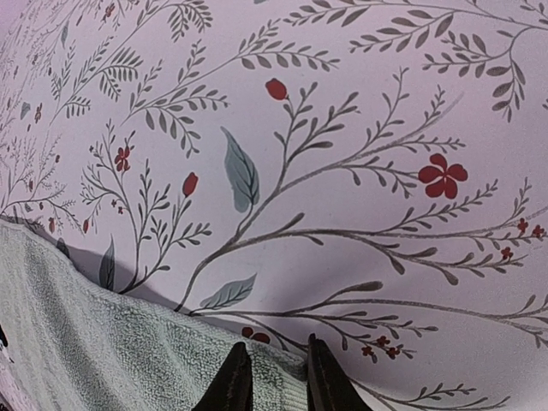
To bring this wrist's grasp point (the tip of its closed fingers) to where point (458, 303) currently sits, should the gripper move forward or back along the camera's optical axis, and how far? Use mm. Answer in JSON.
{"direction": "back", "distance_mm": 17}

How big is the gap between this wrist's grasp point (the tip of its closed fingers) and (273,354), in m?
0.008

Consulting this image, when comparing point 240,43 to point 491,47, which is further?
point 240,43

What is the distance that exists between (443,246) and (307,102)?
65 millimetres

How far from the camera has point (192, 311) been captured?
0.12 metres

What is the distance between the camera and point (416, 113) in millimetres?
82

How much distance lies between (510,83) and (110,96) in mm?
184

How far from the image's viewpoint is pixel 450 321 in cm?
7.7

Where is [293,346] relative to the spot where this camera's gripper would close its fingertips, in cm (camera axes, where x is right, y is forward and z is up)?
(0.5, 0.4, 0.0)

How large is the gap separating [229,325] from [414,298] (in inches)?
2.75

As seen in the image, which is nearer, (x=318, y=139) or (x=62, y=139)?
(x=318, y=139)

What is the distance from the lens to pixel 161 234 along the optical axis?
0.12 meters

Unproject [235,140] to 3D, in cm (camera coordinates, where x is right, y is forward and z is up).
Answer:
(-1.5, 10.6, 2.3)

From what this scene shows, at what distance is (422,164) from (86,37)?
0.729 ft

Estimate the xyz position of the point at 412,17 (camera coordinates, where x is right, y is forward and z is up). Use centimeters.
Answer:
(4.8, 8.0, 6.5)

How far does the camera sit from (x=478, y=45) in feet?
0.23

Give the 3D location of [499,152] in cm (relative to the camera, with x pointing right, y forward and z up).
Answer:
(7.0, 7.1, 1.6)

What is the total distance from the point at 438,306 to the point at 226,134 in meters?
0.10

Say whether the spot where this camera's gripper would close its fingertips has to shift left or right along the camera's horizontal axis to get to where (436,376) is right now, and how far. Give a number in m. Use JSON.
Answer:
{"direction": "right", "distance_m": 0.054}

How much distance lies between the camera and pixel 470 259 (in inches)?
2.96

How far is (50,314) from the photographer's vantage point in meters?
0.15

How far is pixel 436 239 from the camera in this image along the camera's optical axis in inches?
3.14

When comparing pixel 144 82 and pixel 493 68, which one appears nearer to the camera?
pixel 493 68

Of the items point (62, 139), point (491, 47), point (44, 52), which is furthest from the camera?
point (44, 52)

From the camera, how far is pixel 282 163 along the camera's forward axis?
99 mm

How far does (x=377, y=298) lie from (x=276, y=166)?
5.5 cm

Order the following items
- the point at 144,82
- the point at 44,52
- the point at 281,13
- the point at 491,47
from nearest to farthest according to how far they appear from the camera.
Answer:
the point at 491,47
the point at 281,13
the point at 144,82
the point at 44,52
